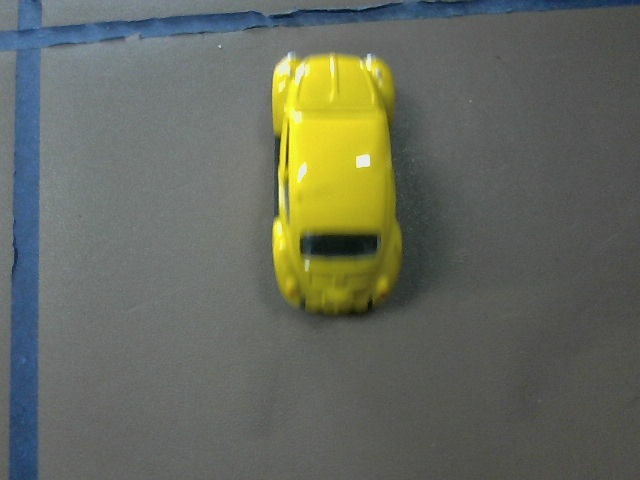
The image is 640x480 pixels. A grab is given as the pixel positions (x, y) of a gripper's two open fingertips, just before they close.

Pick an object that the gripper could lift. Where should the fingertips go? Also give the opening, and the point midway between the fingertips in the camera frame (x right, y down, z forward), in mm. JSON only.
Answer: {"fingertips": [[251, 184], [410, 183]], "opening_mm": 62, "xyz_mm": [4, -23, 180]}

